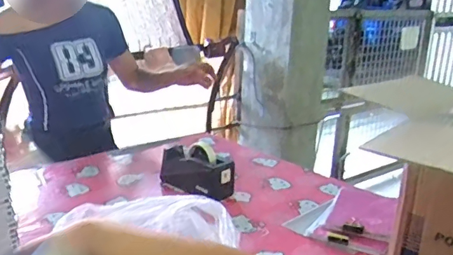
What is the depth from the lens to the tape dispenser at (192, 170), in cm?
120.1
